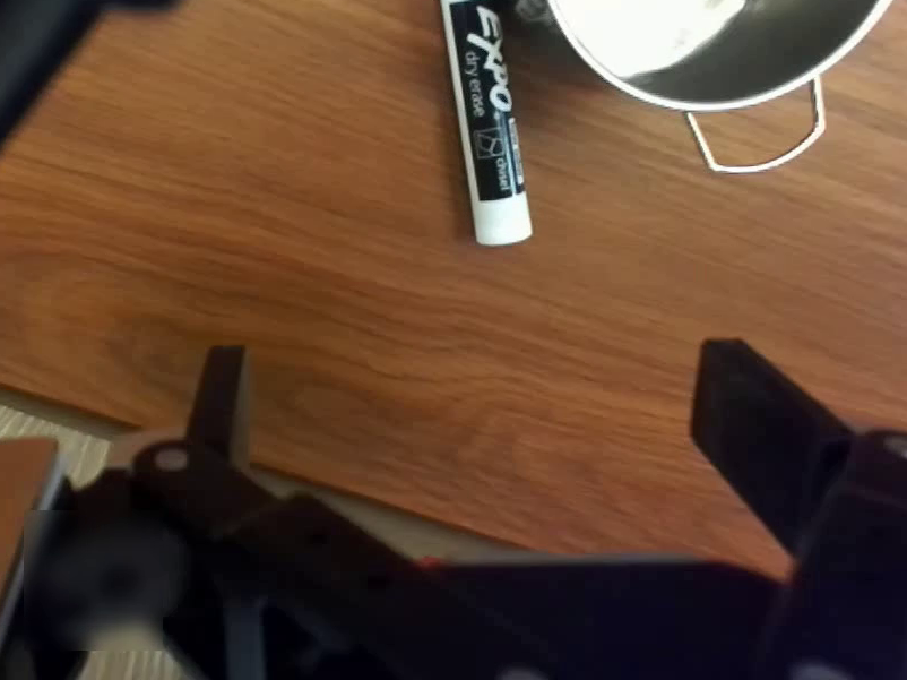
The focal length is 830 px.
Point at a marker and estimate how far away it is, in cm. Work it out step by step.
Location: (477, 63)
Opposite edges: (446, 59), (501, 51)
Size in pixels = √((501 - 446)² + (59 - 51)²) = 56 px
Physical size ≈ 1.8 cm
Distance = focal length × physical size / size in pixels = 830 × 1.8 / 56 = 26.7 cm
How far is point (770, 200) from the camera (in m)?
0.30
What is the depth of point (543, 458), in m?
0.32
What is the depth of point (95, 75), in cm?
28.2
